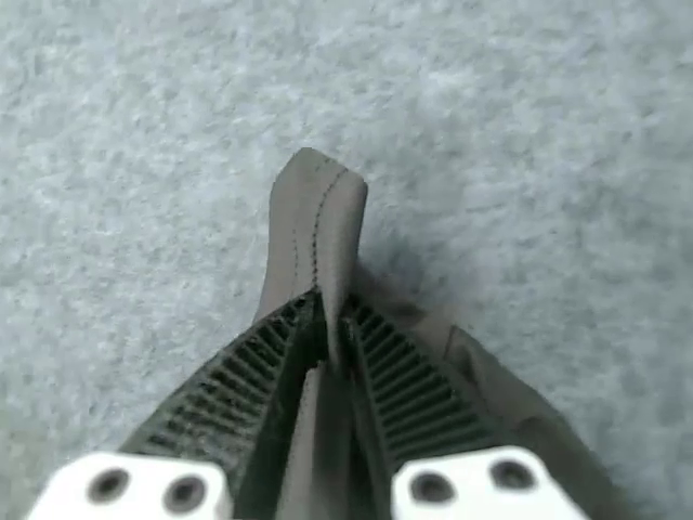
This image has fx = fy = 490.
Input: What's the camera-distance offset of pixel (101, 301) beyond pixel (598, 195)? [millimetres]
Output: 21 millimeters
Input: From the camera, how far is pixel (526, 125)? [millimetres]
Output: 148 millimeters
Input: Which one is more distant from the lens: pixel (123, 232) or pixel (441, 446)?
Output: Pixel (123, 232)
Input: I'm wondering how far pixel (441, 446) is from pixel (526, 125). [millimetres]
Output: 104 millimeters
